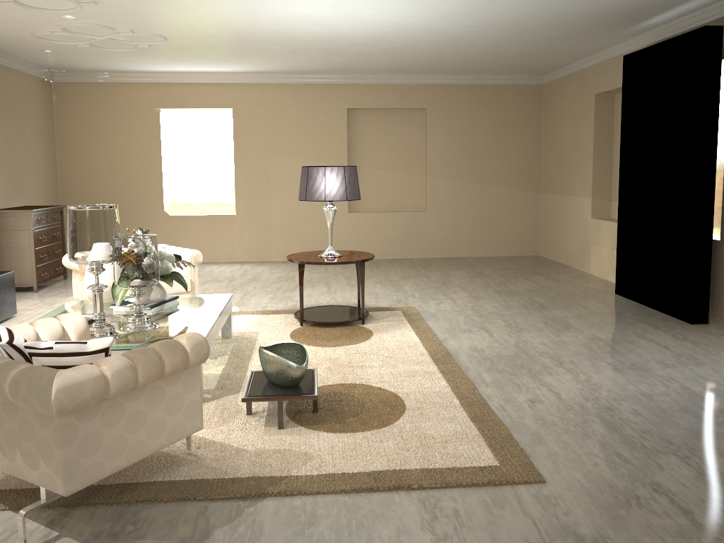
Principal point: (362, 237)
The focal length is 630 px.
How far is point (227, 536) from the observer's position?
199 centimetres

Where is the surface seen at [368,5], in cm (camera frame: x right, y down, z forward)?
(4, -172, 463)

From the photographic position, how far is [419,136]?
324 inches

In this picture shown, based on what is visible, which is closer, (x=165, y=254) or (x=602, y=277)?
(x=165, y=254)

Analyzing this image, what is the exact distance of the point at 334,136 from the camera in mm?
8006

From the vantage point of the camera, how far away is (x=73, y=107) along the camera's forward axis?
771 centimetres

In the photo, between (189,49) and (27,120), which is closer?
(189,49)

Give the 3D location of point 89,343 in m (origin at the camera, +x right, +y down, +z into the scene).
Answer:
(-0.92, 0.36, 2.11)

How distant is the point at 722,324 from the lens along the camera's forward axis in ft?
15.1

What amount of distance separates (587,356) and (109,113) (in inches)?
251

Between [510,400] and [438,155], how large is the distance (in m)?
5.34

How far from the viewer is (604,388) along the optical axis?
130 inches

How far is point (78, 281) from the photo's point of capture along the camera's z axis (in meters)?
4.73

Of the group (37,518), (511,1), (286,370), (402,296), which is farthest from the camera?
(402,296)

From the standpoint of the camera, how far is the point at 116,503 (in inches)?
86.2

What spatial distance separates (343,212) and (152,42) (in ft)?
10.5

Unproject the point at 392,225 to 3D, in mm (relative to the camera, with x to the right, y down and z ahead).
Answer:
(393, -167, 8184)

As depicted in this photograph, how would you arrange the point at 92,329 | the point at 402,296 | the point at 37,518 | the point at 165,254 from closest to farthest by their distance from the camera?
the point at 37,518, the point at 92,329, the point at 165,254, the point at 402,296

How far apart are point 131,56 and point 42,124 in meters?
1.64

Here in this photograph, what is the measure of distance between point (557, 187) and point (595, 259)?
1333 mm

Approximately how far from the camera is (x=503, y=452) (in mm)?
2544

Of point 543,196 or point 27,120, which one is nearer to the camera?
point 27,120

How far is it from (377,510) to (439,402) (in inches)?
39.7
